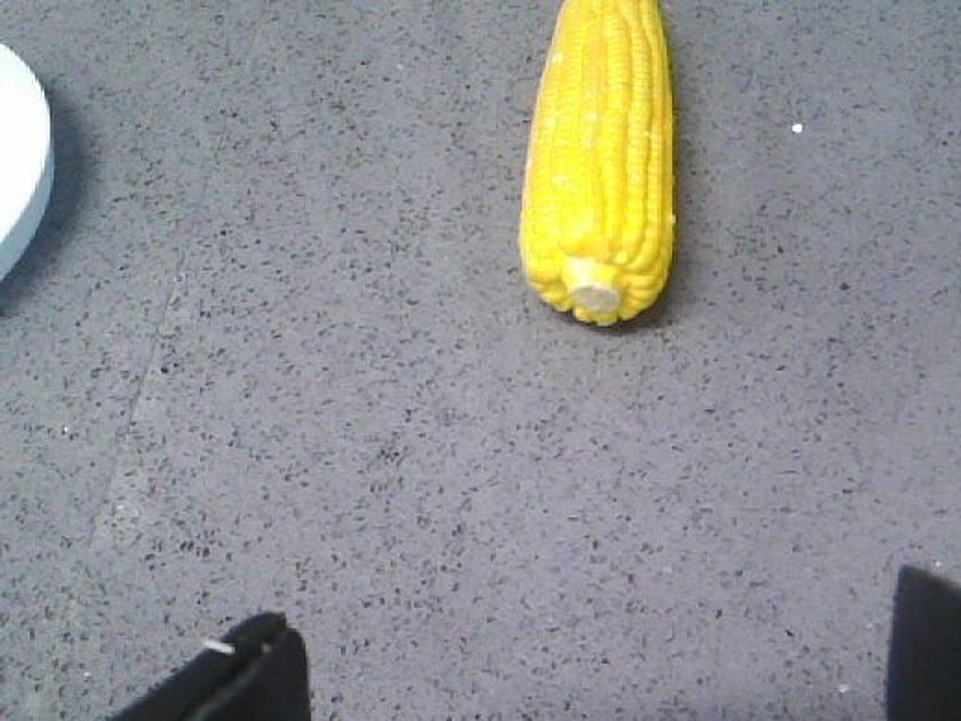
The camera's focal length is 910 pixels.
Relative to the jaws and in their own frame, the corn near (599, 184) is 0.1 centimeters to the left, 4.0 centimeters up and 19.8 centimeters forward.
